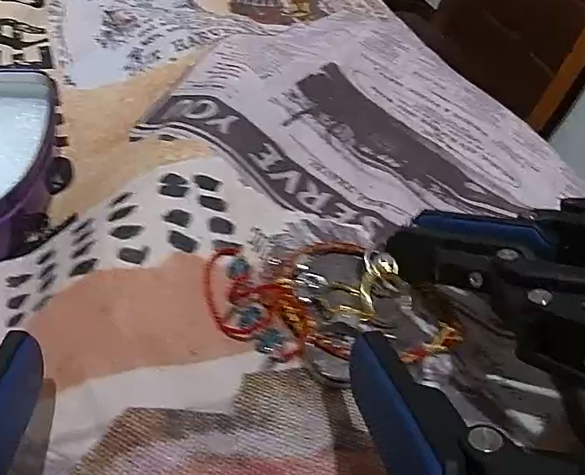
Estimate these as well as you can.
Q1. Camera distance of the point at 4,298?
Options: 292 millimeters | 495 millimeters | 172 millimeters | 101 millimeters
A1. 172 millimeters

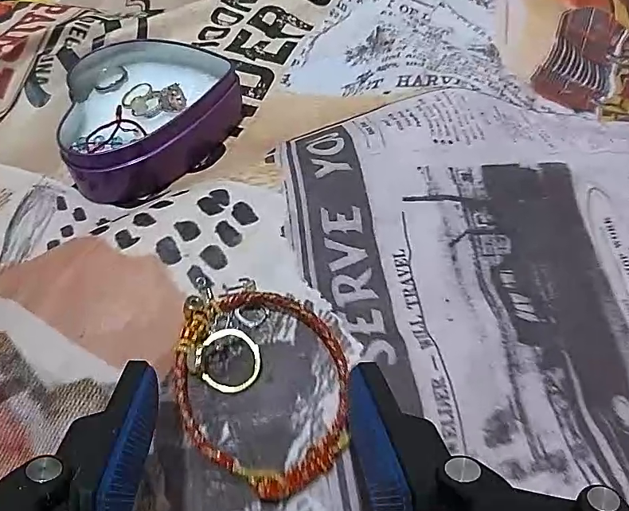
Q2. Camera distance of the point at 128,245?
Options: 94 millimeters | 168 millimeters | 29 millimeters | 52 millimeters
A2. 168 millimeters

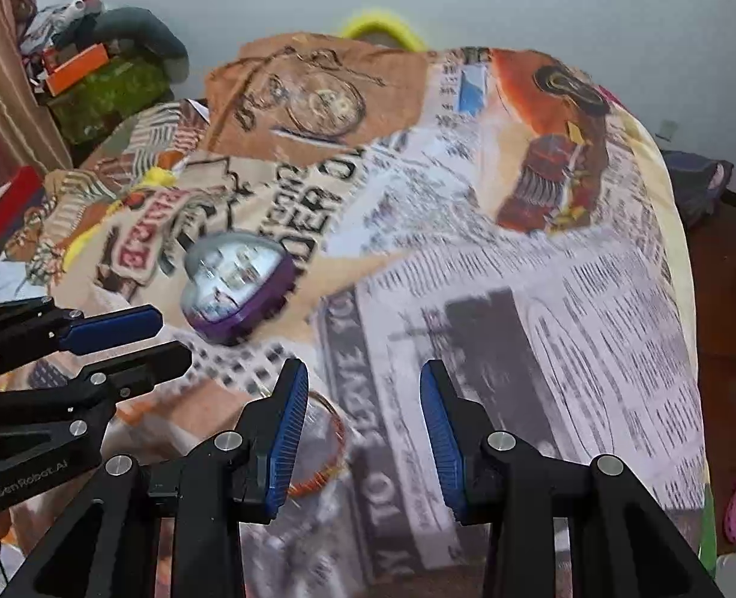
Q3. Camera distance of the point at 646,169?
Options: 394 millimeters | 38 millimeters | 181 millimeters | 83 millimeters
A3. 394 millimeters

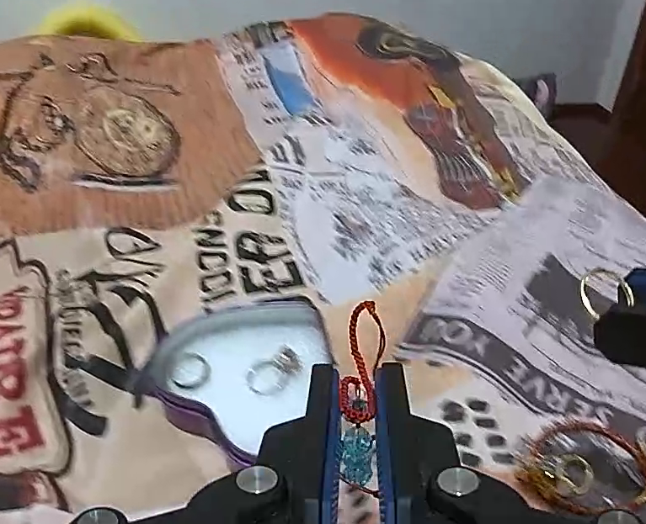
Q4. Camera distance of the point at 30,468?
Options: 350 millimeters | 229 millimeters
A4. 229 millimeters

